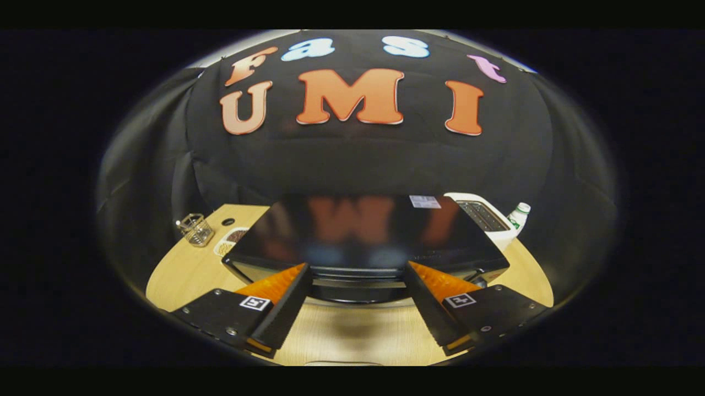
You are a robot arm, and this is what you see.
Estimate the camera's range to the white slot toaster near (x=484, y=216). Say it as you would aloud.
=> Thirty-eight centimetres
What distance separates the point at (x=250, y=248) from the camera? Say it as you would aloud.
=> Nineteen centimetres
Say the depth of the black toaster oven near (x=363, y=231). Say it as you would aloud.
=> Twenty-four centimetres
Depth estimate for the point at (x=429, y=210), please. Say it as you would aloud.
=> Twenty-nine centimetres
I want to know how far the door handle bar near (x=358, y=283) is from the camera. Say it as you would aloud.
=> Seventeen centimetres
